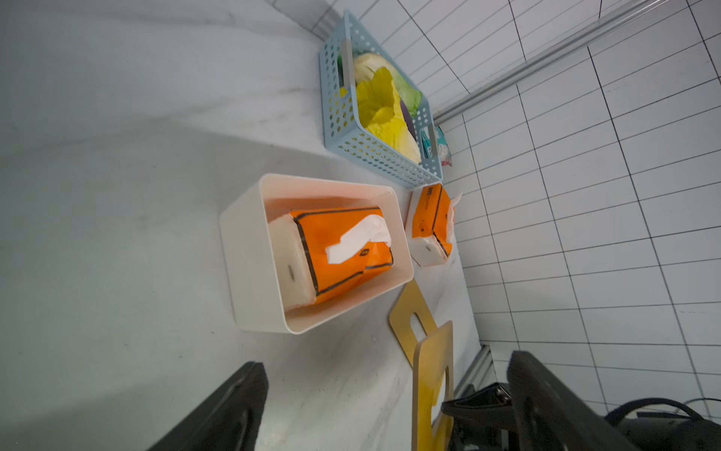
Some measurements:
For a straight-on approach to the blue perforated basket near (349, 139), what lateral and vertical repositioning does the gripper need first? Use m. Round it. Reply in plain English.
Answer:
Aiming the tool tip at the blue perforated basket without moving forward requires 0.04 m left and 0.02 m up.
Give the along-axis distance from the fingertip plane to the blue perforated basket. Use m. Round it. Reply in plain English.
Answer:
Counting only the direction the gripper points, the blue perforated basket is ahead of the jaw tips by 0.35 m.
